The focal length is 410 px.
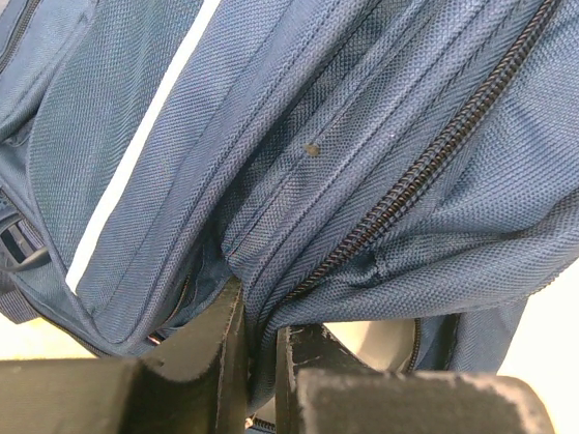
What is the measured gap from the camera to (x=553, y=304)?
251mm

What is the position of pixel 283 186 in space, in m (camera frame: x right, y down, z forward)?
(-0.002, -0.007, 0.097)

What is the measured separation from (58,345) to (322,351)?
27.7cm

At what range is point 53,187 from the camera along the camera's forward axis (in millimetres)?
139

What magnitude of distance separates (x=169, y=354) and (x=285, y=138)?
0.06 metres

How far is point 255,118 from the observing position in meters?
0.09

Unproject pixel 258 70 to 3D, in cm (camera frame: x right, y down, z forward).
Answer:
(-0.7, -3.3, 9.2)

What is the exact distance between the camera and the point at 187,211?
0.10 metres

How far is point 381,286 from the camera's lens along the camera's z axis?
0.316 feet

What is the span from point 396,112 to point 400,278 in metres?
0.04

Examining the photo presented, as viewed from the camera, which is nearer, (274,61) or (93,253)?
(274,61)

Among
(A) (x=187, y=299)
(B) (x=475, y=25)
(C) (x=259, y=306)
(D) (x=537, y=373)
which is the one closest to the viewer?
(B) (x=475, y=25)

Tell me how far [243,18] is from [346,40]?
0.99 inches

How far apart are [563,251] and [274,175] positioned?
0.07 m

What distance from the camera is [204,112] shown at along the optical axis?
101 millimetres

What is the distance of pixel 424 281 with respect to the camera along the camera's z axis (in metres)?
0.09

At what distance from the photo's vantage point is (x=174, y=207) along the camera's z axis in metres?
0.11

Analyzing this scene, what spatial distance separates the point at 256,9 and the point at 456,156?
0.185ft

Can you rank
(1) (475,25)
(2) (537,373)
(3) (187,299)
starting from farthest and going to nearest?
(2) (537,373)
(3) (187,299)
(1) (475,25)

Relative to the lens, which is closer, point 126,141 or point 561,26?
point 561,26

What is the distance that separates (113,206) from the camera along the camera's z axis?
4.81 inches

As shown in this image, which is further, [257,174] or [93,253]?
[93,253]

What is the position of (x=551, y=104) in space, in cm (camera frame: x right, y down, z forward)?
(5.6, -2.4, 8.6)
